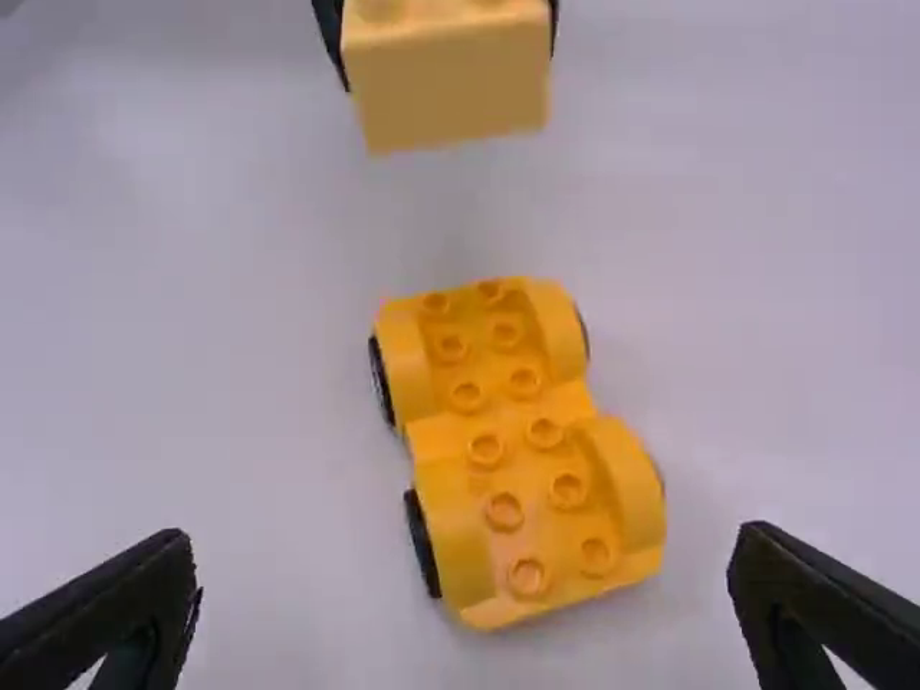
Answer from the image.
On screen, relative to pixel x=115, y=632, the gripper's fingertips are higher.
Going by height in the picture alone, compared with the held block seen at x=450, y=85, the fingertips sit lower.
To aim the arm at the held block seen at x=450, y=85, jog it 0.3cm to the left and 7.2cm up.
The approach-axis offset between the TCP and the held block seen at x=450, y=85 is 2.8cm.
